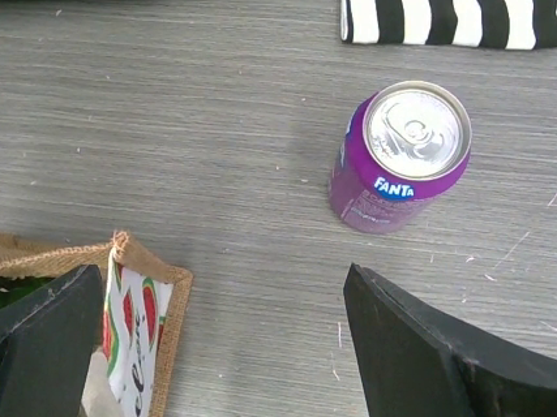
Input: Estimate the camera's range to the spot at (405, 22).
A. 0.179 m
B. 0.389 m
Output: B
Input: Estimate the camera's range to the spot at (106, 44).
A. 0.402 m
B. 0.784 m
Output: A
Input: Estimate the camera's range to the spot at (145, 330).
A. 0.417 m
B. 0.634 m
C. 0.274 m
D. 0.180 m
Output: C
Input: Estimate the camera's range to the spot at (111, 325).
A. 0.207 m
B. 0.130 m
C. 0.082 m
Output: A
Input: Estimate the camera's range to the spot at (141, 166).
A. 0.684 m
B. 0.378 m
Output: B
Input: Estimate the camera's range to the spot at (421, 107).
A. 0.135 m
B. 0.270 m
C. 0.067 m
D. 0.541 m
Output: B
